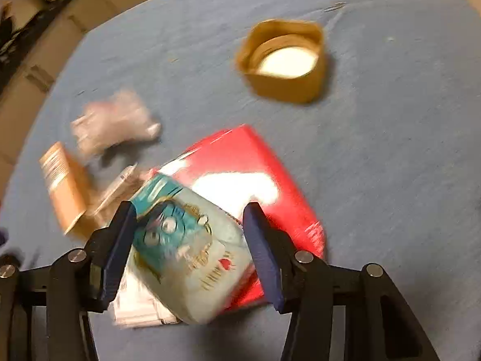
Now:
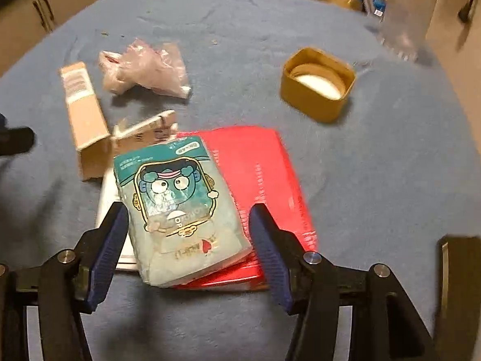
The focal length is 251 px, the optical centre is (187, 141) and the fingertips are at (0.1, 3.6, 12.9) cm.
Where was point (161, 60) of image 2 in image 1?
[116, 113]
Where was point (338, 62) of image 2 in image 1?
[299, 22]
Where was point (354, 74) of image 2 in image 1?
[321, 28]
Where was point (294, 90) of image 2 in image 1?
[260, 83]
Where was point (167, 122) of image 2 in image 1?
[135, 175]
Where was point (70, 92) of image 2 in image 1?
[52, 178]
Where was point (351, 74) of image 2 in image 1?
[317, 30]
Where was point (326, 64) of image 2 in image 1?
[288, 30]
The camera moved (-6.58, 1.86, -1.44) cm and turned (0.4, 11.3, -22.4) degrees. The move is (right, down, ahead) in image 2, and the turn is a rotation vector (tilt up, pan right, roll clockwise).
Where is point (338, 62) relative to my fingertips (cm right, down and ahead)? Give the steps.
In image 1: (299, 22)
Lens distortion: too large to triangulate
Depth by eye: about 21.2 cm
Right of the camera: about 15.2 cm
Down from the camera: about -8.0 cm
Offset = (right, down, depth) - fingertips = (15.2, -8.0, 21.2) - (0.1, 3.6, 12.9) = (15.1, -11.6, 8.3) cm
Between the fingers? no
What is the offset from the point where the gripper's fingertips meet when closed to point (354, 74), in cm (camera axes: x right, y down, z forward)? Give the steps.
In image 1: (321, 28)
Lens distortion: too large to triangulate
Depth by eye: about 19.6 cm
Right of the camera: about 16.0 cm
Down from the camera: about -6.5 cm
Offset = (right, down, depth) - fingertips = (16.0, -6.5, 19.6) - (0.1, 3.6, 12.9) = (15.9, -10.1, 6.7) cm
Between the fingers? no
